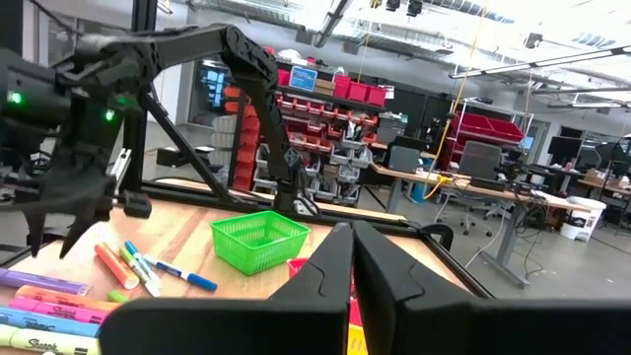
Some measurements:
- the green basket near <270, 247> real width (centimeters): 16
